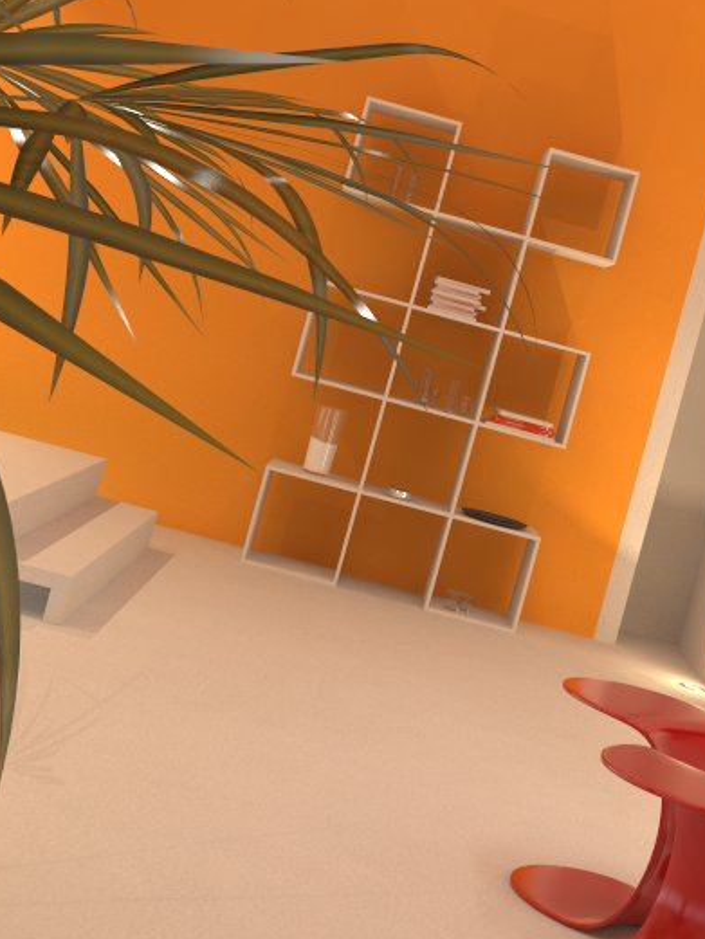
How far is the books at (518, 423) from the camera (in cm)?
678.1
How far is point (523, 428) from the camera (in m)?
6.769
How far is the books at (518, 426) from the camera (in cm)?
677.8
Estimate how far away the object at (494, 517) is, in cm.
681.7
